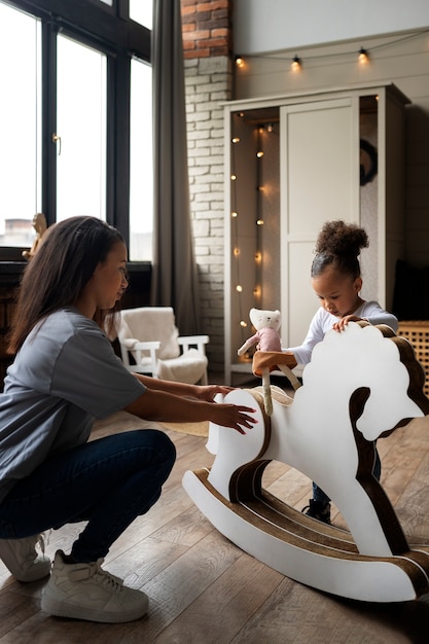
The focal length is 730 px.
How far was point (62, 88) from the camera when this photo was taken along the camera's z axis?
537cm

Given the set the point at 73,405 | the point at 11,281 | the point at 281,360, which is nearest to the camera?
the point at 73,405

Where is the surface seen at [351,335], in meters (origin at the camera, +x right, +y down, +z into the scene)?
(0.40, 0.04, 2.15)

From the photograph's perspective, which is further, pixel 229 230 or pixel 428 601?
pixel 229 230

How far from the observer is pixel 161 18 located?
617 cm

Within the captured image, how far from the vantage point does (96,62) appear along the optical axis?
229 inches

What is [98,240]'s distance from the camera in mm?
2066

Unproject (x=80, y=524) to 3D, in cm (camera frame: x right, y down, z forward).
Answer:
(-51, 77, 279)

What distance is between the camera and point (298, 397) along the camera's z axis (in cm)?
237

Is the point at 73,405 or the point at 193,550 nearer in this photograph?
the point at 73,405

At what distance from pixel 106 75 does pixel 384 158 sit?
2.32 m

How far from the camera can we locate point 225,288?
6207mm

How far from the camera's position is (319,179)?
19.1ft

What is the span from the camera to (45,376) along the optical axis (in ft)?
6.37

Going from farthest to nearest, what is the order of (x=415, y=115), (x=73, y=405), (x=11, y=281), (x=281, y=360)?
(x=415, y=115)
(x=11, y=281)
(x=281, y=360)
(x=73, y=405)

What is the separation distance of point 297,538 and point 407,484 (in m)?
1.15

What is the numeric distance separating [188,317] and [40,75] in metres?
2.36

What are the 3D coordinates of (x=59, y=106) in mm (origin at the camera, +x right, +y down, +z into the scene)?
(-1131, -1569, 5336)

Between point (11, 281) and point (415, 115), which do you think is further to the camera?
point (415, 115)

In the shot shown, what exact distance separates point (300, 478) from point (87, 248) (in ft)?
5.97

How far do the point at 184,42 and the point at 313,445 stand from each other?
5333mm

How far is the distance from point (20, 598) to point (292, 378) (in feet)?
3.59

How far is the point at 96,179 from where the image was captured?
5863 millimetres
